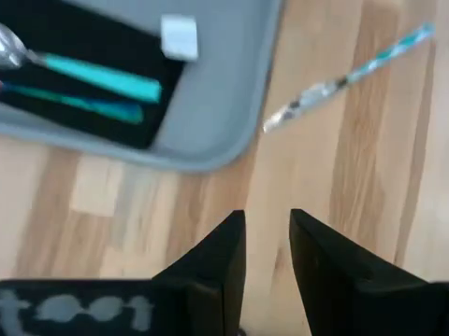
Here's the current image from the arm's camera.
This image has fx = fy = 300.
Along the gripper's pointing direction, how far is the fingertip plane from the small white packet at <178, 39>?
(A) 0.96 metres
(B) 0.24 metres
(C) 0.48 metres
(D) 0.12 metres
B
Which side would I find the small white packet at <178, 39> on relative to my fingers, left or right?
(A) left
(B) right
A
